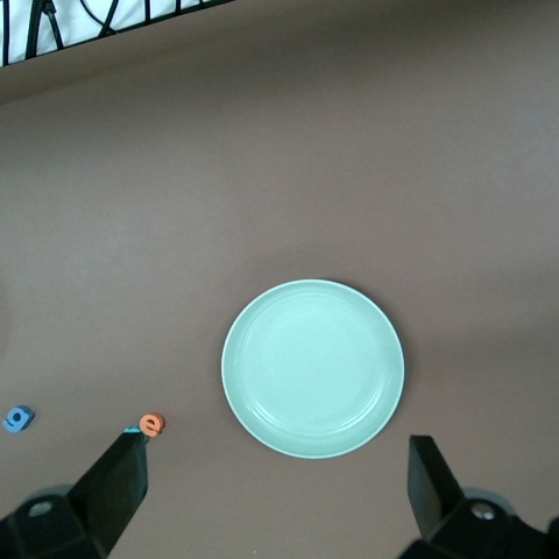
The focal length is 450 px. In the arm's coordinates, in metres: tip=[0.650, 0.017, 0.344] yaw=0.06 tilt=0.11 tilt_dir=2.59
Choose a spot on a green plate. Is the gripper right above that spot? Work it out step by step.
Green plate: pixel (312, 366)
Going straight down, the gripper lands at: (326, 318)
Error right in the picture ≈ -0.016 m
Error up in the picture ≈ -0.054 m
Picture right, in the arm's axes = (cos(yaw), sin(yaw)) = (cos(0.06), sin(0.06)) = (0.998, 0.060)
Picture up, in the arm's axes = (-sin(yaw), cos(yaw)) = (-0.060, 0.998)
Move = error right * picture right + error up * picture up = -0.016 * (0.998, 0.060) + (-0.054) * (-0.060, 0.998) = (-0.013, -0.055) m
Goal = tip + move = (0.650, 0.017) + (-0.013, -0.055) = (0.637, -0.038) m
Length of the move = sqrt((-0.013)^2 + (-0.055)^2) = 0.057 m
Lined up (within 0.02 m)? 0.057 >= 0.02, so no
